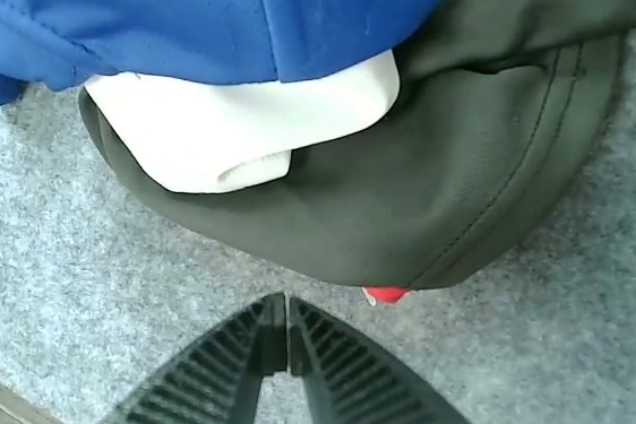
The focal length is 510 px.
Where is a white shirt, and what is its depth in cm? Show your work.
Position in the image: (238, 131)
Opposite edges: (120, 137), (384, 114)
Apparent size = √((384 − 120)² + (137 − 114)²) = 265 px
Actual size ≈ 8.4 cm
Distance from the camera = focal length × actual size / apparent size = 510 × 8.4 / 265 = 16.2 cm
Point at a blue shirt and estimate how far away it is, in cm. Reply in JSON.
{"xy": [215, 7], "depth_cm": 11.6}
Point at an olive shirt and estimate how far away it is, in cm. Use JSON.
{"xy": [486, 165], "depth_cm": 14.7}
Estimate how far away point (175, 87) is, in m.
0.144
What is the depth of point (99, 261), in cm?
23.9
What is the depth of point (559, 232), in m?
0.175
